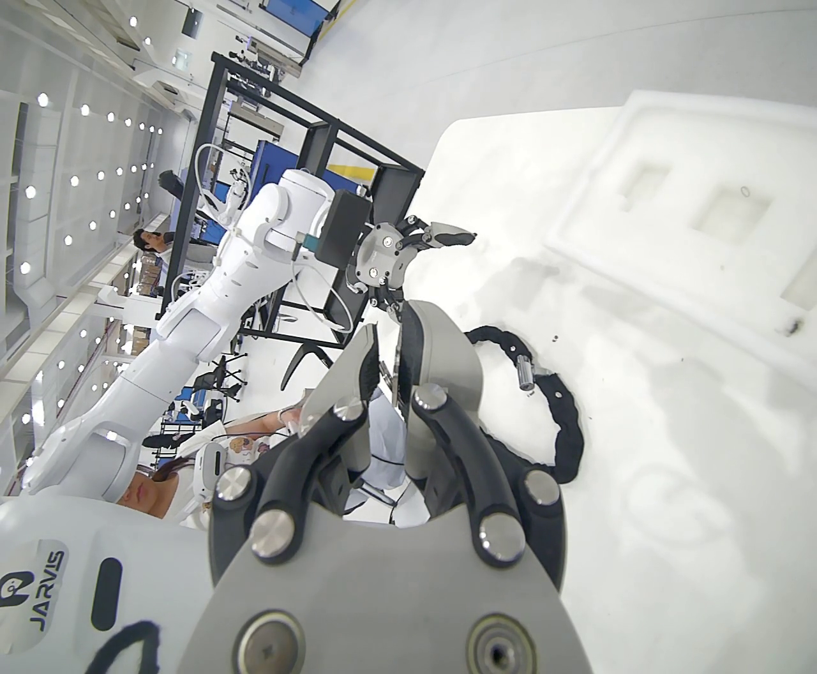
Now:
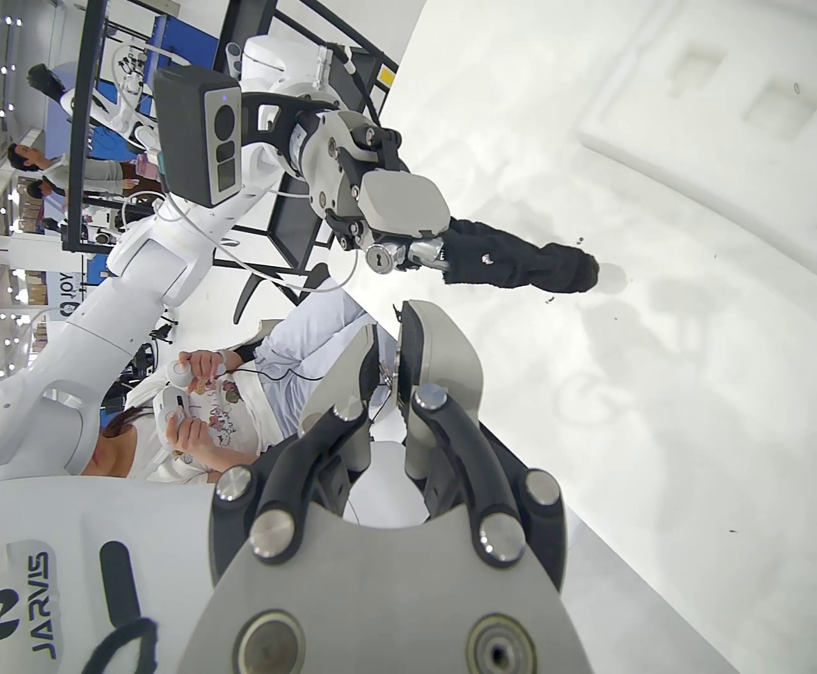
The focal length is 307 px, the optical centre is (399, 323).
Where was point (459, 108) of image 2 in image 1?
[461, 220]
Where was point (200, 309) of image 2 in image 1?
[266, 372]
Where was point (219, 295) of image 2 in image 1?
[283, 361]
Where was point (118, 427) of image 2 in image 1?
[166, 474]
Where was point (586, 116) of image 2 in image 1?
[549, 230]
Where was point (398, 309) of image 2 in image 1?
hidden
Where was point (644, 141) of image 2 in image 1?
[598, 250]
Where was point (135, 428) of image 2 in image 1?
[178, 476]
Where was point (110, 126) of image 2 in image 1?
[217, 219]
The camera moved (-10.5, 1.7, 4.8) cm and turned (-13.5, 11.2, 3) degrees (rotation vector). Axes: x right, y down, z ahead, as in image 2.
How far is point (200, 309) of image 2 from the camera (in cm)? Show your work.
In image 1: (266, 372)
Lens distortion: small
With the camera's turn undone = (266, 372) rotated by (13.5, -11.2, -3) degrees = (191, 310)
Parallax in x = 191 − 200 = -9 px, too small to triangulate
Depth ≈ 319.5 cm
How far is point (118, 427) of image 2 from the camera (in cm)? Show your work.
In image 1: (166, 474)
Lens distortion: too large to triangulate
Depth ≈ 71.5 cm
